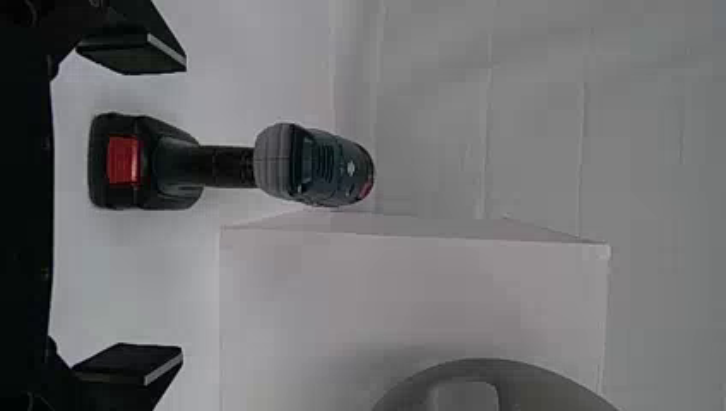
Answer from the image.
need distance the surface at (178,110) to the surface at (545,262)
Answer in cm. Tell me briefly. The surface at (178,110) and the surface at (545,262) sit about 38.0cm from each other.
need distance the surface at (315,355) to the surface at (512,148)
Answer in cm. Tell me briefly. The surface at (315,355) and the surface at (512,148) sit about 74.2cm from each other.
need distance the surface at (528,298) to the surface at (418,285)
Answer in cm. Tell me briefly. The surface at (528,298) and the surface at (418,285) sit about 11.0cm from each other.
